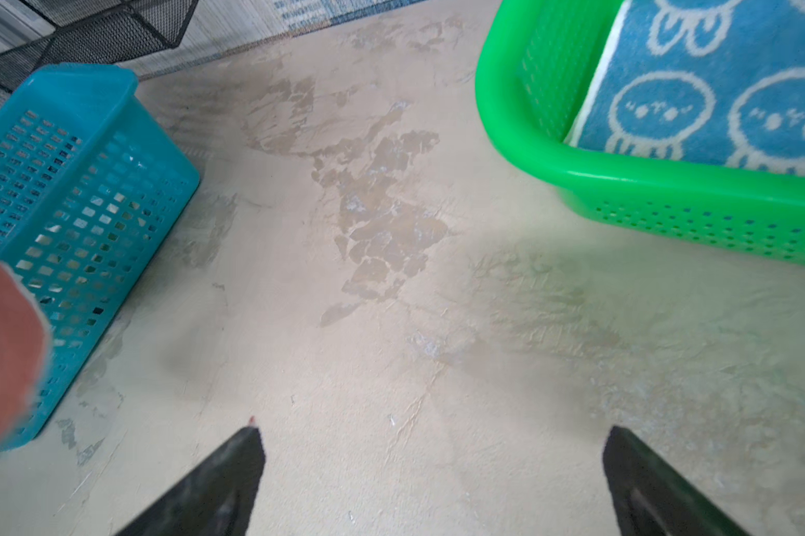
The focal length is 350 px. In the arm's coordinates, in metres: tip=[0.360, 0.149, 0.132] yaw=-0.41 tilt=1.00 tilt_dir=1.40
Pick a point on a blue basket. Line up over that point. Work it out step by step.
Blue basket: at (67, 190)
Where the gripper would land: (505, 453)
Offset right in the picture ≈ -0.313 m
Offset up in the picture ≈ 0.175 m
Picture right, in the arm's axes = (cos(yaw), sin(yaw)) = (cos(-0.41), sin(-0.41)) = (0.917, -0.399)
Picture up, in the arm's axes = (-sin(yaw), cos(yaw)) = (0.399, 0.917)
Move = offset right × picture right + offset up × picture up = -0.313 × (0.917, -0.399) + 0.175 × (0.399, 0.917) = (-0.217, 0.285) m
New position = tip + move = (0.360, 0.149) + (-0.217, 0.285) = (0.143, 0.434) m
Distance to move = √((-0.217)² + 0.285²) = 0.358 m
Lined up already (within 0.02 m)? 0.358 ≥ 0.02, so no
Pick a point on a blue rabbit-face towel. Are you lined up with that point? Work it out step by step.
Blue rabbit-face towel: at (788, 76)
Where the gripper would land: (505, 453)
Offset right in the picture ≈ 0.163 m
Offset up in the picture ≈ 0.151 m
Picture right, in the arm's axes = (cos(yaw), sin(yaw)) = (cos(-0.41), sin(-0.41)) = (0.917, -0.399)
Picture up, in the arm's axes = (-sin(yaw), cos(yaw)) = (0.399, 0.917)
Move = offset right × picture right + offset up × picture up = 0.163 × (0.917, -0.399) + 0.151 × (0.399, 0.917) = (0.210, 0.073) m
New position = tip + move = (0.360, 0.149) + (0.210, 0.073) = (0.570, 0.222) m
Distance to move = √(0.210² + 0.073²) = 0.222 m
Lined up (within 0.02 m)? 0.222 ≥ 0.02, so no
